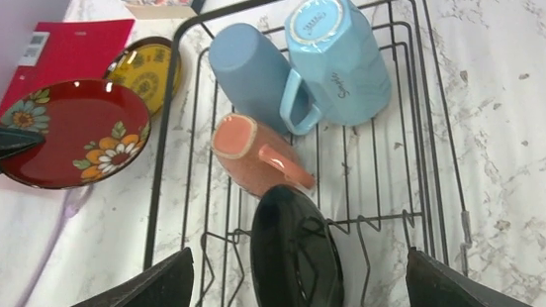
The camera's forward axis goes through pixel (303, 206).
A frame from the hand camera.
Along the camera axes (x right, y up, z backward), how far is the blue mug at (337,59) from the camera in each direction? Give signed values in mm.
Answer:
(28, 121, -318)
